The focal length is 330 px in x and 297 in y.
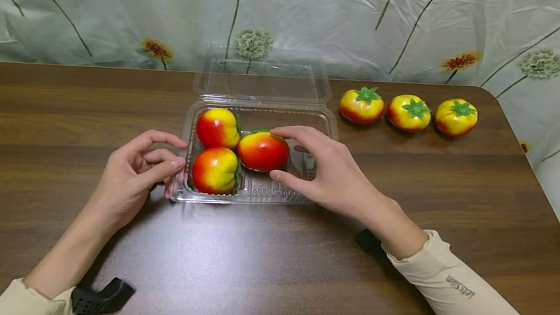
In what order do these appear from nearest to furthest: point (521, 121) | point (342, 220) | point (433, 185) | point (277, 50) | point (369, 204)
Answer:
point (369, 204) < point (342, 220) < point (433, 185) < point (277, 50) < point (521, 121)

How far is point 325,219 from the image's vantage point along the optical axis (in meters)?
0.492

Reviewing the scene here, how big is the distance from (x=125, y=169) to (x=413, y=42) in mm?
518

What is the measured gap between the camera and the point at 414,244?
0.385 metres

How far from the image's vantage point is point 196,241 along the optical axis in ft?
1.518

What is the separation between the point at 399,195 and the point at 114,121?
1.568 feet

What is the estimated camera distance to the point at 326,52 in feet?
2.058

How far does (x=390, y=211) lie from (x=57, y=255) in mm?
376

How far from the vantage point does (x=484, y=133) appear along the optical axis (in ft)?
1.945

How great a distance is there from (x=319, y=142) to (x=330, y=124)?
0.099 m

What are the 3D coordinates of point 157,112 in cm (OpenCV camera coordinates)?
(-20.2, -8.3, 54.4)

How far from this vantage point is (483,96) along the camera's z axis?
0.630 m

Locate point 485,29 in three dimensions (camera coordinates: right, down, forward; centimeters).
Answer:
(36.7, -25.1, 54.2)

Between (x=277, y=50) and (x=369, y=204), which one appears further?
(x=277, y=50)

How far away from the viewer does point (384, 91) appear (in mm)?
702

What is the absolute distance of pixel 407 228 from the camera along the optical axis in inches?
15.34

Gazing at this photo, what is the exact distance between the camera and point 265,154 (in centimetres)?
46.5

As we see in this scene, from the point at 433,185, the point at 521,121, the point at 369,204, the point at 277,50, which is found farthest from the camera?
the point at 521,121

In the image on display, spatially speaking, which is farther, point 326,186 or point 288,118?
point 288,118

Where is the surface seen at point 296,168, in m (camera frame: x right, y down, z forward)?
(0.028, 0.018, 0.539)

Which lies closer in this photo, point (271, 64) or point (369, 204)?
point (369, 204)

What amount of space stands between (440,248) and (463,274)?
38 mm

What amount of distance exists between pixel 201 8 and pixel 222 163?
0.306 meters
